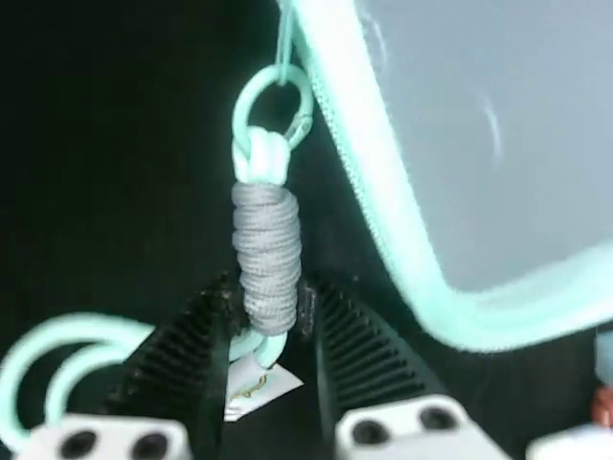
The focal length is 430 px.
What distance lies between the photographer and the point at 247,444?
0.512 ft

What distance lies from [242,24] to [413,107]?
0.052 metres

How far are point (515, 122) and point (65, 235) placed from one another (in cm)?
13.7

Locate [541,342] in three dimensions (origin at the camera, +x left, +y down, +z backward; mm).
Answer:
(-80, 39, -145)

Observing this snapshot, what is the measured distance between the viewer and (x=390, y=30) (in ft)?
0.386

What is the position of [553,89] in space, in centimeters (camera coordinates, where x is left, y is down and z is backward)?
(-7.0, -3.7, -12.2)

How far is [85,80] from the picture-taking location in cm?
12.1

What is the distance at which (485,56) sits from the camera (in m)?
0.120

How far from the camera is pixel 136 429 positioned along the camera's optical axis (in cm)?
7.0

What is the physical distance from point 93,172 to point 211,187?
3.4cm

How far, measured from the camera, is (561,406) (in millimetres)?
152

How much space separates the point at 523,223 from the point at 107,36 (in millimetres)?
132

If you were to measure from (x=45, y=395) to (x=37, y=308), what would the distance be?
1.32 inches

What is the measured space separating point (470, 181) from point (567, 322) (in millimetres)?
57

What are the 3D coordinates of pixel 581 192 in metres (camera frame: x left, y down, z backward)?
(-0.085, -0.010, -0.131)

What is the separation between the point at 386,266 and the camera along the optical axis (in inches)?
5.47

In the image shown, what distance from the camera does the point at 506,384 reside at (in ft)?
0.488

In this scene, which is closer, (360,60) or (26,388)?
(360,60)

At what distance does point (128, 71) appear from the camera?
0.121m
